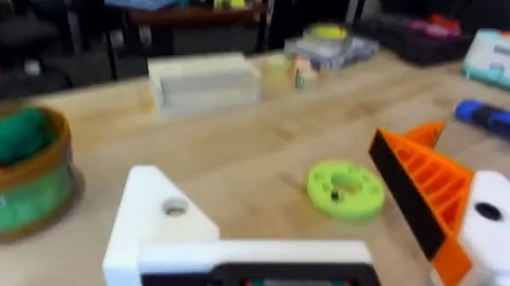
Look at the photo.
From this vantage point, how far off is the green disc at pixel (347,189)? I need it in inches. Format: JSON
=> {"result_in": 16.1}
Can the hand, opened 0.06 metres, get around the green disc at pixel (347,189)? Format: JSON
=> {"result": false}
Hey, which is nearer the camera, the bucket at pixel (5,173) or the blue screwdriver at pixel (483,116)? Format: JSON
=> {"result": "bucket"}
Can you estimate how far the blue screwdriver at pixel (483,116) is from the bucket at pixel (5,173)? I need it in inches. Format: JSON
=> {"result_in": 25.9}
